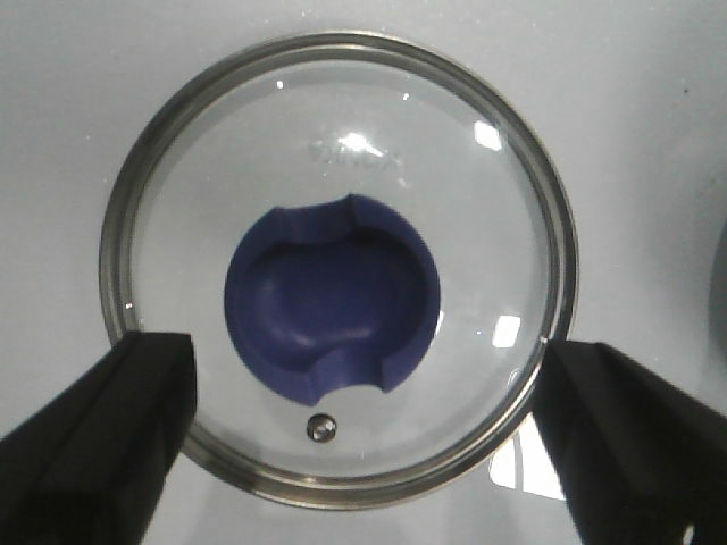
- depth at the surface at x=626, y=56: 212 millimeters
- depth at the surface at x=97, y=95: 213 millimeters
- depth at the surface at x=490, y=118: 213 millimeters
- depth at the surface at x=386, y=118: 213 millimeters
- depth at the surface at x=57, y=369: 220 millimeters
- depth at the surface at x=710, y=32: 211 millimeters
